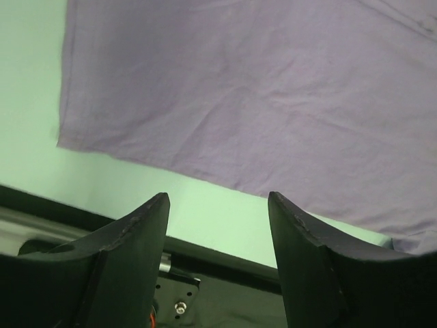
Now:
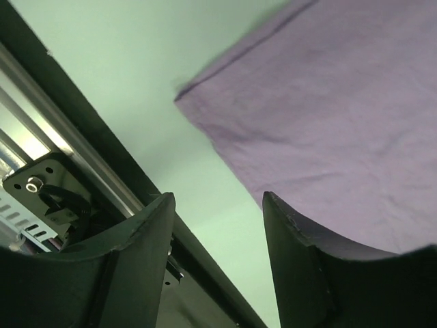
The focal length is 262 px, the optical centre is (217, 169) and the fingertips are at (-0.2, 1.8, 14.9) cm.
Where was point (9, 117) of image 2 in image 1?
out of view
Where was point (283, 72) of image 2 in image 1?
[104, 74]
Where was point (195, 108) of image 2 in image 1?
[73, 139]
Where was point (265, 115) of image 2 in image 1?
[123, 109]
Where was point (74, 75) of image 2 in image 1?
out of view
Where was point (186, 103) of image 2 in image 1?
[63, 140]
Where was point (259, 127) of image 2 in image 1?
[128, 119]
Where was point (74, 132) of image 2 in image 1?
[33, 219]
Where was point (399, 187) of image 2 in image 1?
[269, 80]
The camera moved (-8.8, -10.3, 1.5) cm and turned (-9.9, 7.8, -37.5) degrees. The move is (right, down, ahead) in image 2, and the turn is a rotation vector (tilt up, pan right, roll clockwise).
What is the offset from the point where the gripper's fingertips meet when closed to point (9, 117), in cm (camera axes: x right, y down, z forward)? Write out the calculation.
Same point in image 1: out of view, so can't triangulate
Depth by eye ≈ 20.1 cm
Right of the camera ≈ -16.3 cm
Down from the camera ≈ -4.2 cm
Offset = (right, down, depth) - fingertips = (-16.3, -4.2, 20.1) - (-0.2, 1.8, 14.9) = (-16.1, -6.0, 5.2) cm
Would the fingertips close on that exact spot? no
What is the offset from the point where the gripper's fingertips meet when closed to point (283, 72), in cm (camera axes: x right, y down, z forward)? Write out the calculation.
Same point in image 1: (104, 74)
Lens distortion: small
Without the rotation = (104, 74) rotated by (9.9, -7.8, 37.5) degrees = (160, -57)
Shift in y = -57 - 72 = -129 px
Pixels from centre = -57 - 169 = -226 px
Depth = (focal length · move down - pixels from centre · move ahead) / shift = (262 · (-10.3) - (-226) · 1.5) / (-129) = (-2698.6 - (-339)) / (-129) = -2359.6 / (-129) = 18.3 cm
Right of the camera ≈ 4.7 cm
Down from the camera ≈ -7.0 cm
Offset = (right, down, depth) - fingertips = (4.7, -7.0, 18.3) - (-0.2, 1.8, 14.9) = (4.9, -8.8, 3.4) cm
Would the fingertips close on that exact spot? no
